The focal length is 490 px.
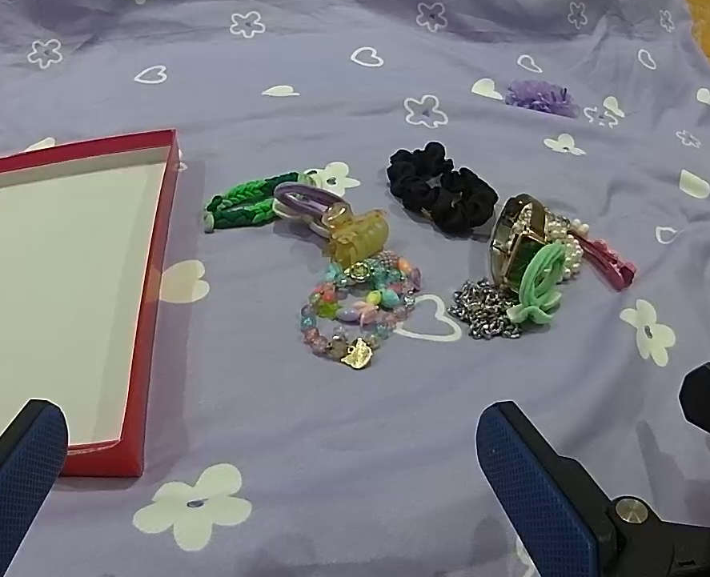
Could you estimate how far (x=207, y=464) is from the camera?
0.181 m

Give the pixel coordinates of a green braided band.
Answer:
(242, 207)

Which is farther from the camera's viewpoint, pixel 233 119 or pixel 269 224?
pixel 233 119

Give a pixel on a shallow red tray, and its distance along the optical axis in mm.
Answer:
(151,298), 243 mm

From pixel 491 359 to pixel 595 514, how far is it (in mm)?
176

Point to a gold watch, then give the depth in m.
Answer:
(515, 235), 0.279 m

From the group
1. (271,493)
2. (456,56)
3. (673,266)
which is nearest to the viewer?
(271,493)

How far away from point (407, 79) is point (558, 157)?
0.193 m

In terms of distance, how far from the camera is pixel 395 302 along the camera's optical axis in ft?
0.889

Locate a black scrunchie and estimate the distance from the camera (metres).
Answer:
(443, 186), 0.351 metres

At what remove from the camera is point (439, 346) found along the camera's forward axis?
250mm

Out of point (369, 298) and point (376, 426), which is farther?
point (369, 298)

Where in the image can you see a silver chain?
(491, 306)

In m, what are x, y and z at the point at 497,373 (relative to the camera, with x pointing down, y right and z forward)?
(0.042, 0.071, 0.236)

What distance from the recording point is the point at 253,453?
18.7cm

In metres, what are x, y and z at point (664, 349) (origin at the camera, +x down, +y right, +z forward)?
(0.036, 0.178, 0.240)

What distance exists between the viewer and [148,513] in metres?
0.150

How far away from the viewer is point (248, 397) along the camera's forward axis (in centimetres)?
21.7

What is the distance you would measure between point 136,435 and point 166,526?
0.046 metres

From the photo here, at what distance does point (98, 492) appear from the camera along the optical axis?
166mm

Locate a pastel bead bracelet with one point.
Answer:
(359,311)

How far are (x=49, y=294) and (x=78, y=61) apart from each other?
347 mm

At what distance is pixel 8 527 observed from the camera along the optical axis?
2.63 inches
